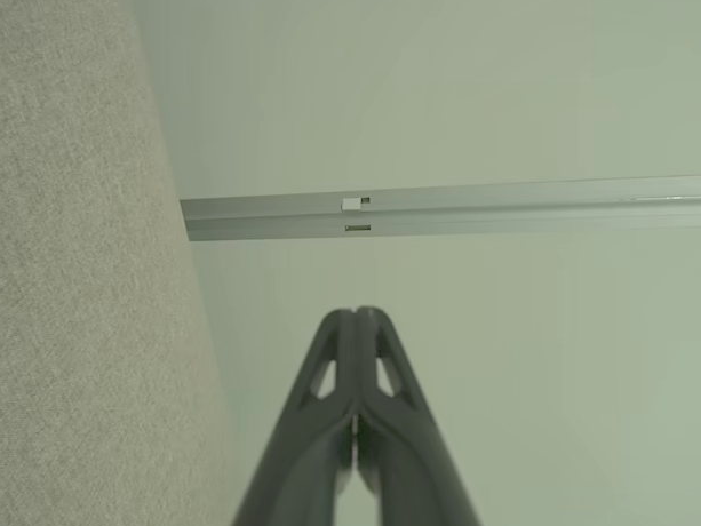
**Question:** Please determine whether the point at (600, 172) is closer to the camera than the point at (256, 279). Answer yes or no.
**Answer:** yes

**Question:** How much distance lies between the point at (245, 287) and the point at (600, 172), point to point in centimetres? No need to be exact.
**Answer:** approximately 50cm

**Question:** Which one is closer to the lens, the point at (363, 130) or the point at (245, 287), in this image?
**Answer:** the point at (363, 130)

**Question:** Using depth, how far is the point at (343, 161) from the point at (156, 10) in centimetres? No need to be exact.
**Answer:** approximately 27cm

**Question:** Need depth of the point at (639, 380) from the camera. Use centimetres. No need to be exact.
**Answer:** approximately 84cm

**Question:** Has the point at (343, 161) got more than 150cm of space between it and the camera? Answer yes or no.
**Answer:** no

